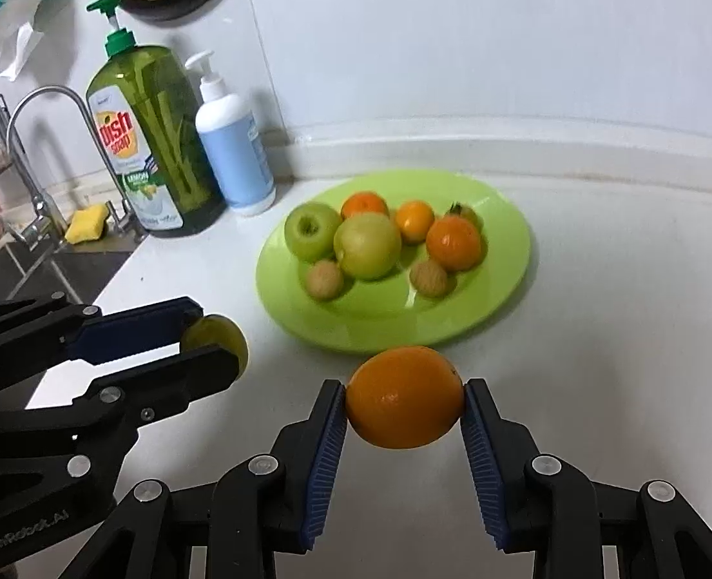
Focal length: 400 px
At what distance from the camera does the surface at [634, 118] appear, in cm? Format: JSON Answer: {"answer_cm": 30.1}
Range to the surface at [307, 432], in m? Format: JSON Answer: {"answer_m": 0.093}
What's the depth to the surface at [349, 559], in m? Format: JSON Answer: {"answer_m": 0.167}
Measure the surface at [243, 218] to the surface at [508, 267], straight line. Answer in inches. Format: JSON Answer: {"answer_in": 11.6}
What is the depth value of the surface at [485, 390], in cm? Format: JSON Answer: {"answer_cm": 10.5}
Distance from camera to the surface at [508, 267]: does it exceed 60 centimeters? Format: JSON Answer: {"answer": false}
